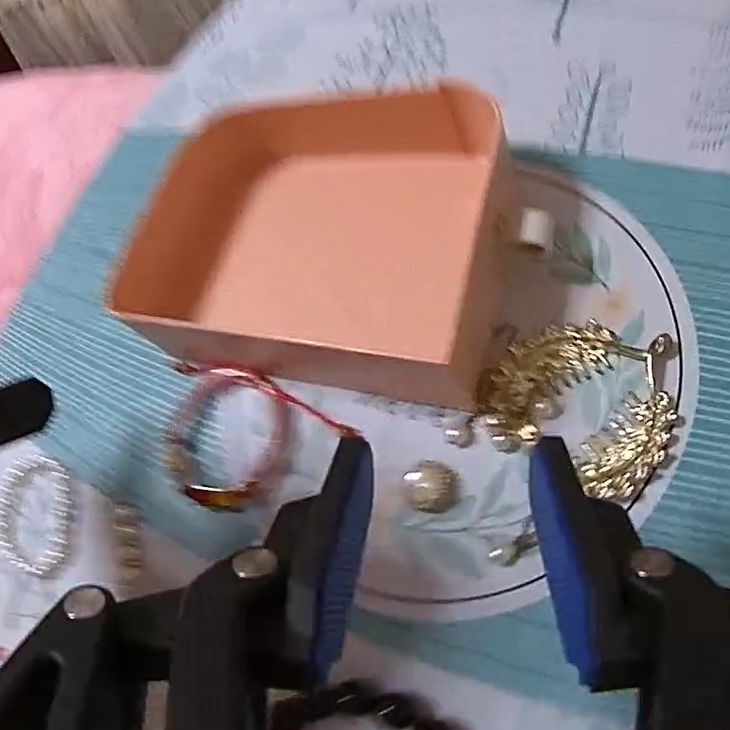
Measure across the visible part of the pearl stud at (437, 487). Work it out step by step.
Actual size ≈ 2.1 cm
Edge pixels: (402, 484), (459, 489)
Apparent size = √((459 − 402)² + (489 − 484)²) = 57 px
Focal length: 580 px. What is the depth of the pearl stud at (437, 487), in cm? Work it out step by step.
Distance = focal length × actual size / apparent size = 580 × 2.1 / 57 = 21.4 cm
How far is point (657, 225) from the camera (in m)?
0.234
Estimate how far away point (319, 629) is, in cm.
7.0
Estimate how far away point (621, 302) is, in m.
0.222
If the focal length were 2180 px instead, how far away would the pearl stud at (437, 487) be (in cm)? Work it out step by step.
Distance = focal length × actual size / apparent size = 2180 × 2.1 / 57 = 80.3 cm
